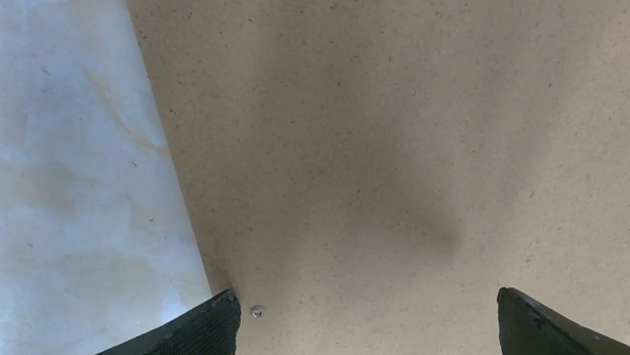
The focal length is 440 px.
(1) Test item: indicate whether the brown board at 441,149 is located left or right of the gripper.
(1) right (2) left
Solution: 1
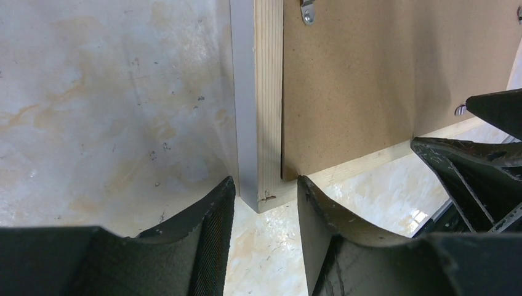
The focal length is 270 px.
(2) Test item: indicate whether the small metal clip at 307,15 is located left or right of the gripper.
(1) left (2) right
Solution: 2
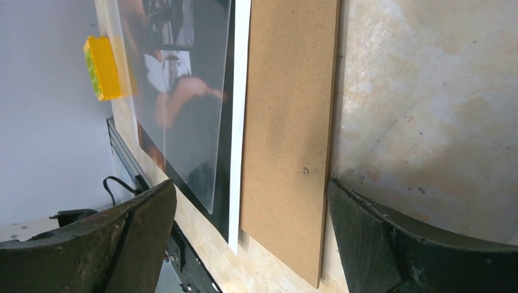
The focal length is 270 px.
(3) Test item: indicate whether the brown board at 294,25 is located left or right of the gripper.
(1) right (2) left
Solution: 1
